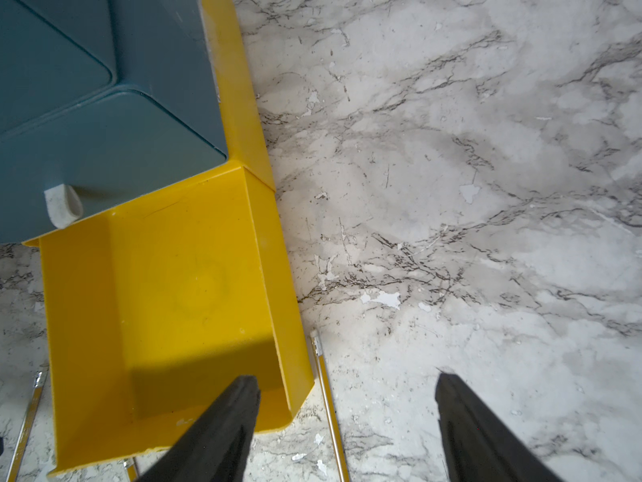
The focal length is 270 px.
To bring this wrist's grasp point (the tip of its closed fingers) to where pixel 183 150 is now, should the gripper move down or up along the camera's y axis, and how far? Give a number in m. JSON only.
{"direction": "up", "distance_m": 0.099}

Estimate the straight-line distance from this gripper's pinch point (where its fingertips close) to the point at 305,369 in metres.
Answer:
0.128

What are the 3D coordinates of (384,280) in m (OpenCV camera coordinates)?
(0.055, 0.031, 0.226)

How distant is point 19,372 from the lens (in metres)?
0.308

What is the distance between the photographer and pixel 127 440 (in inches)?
8.52

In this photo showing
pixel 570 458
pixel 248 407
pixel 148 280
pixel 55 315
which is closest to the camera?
pixel 248 407

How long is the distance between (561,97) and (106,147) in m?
0.319

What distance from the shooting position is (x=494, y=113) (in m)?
0.219

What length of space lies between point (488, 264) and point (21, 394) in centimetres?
47.4

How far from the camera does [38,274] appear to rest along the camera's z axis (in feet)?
1.046

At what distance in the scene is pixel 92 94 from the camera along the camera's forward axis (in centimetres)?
11.4

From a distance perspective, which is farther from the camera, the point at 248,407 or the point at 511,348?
the point at 511,348

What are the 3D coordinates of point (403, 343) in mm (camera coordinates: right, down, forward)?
(68, 77, 216)

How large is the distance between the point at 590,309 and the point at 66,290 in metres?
0.416

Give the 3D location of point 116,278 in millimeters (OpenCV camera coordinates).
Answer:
(-204, 35, 286)

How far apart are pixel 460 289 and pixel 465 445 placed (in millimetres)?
156

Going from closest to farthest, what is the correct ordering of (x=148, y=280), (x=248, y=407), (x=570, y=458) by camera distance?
(x=248, y=407) → (x=570, y=458) → (x=148, y=280)

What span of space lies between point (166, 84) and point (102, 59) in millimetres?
33

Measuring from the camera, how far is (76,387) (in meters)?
0.232

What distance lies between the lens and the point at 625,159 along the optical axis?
191 millimetres

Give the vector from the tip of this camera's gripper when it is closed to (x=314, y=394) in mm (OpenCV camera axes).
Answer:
(-12, 71, 134)

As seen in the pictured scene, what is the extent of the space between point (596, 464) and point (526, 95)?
26.3cm

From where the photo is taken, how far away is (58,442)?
214 millimetres

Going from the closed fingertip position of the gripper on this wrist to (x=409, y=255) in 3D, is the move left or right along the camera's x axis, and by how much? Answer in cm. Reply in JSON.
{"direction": "right", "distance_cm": 6.8}

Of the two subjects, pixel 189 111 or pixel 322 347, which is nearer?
pixel 189 111

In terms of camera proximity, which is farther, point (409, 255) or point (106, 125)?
point (409, 255)

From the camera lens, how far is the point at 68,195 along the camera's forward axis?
0.541 ft
